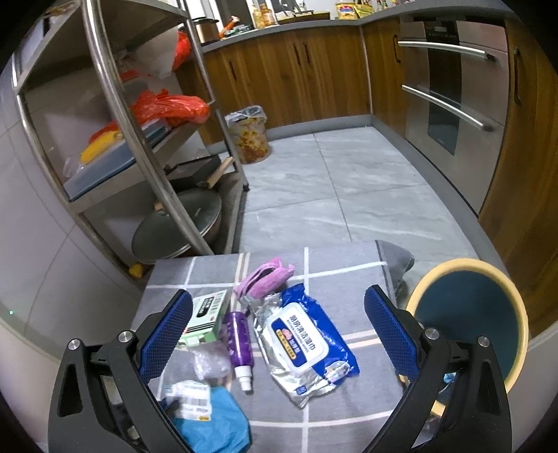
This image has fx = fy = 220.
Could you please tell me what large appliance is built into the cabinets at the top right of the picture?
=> A stainless steel oven
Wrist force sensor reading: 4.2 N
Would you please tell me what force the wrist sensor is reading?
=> The wrist force sensor is reading 4.2 N.
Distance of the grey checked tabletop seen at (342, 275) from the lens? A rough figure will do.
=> approx. 34cm
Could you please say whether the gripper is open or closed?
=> The gripper is open, with its two blue-padded fingers spread apart.
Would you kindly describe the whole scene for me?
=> The view looks down on a kitchen area with wooden curved cabinets, a pale tiled floor and a metal shelving rack on the left. In the foreground, several packaged items and a purple tube-like object lie on a grey checked surface. A round bin-like container with a tan rim stands on the right.
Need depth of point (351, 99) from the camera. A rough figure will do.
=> approx. 117cm
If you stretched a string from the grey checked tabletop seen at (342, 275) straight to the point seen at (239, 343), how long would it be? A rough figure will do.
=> approx. 20cm
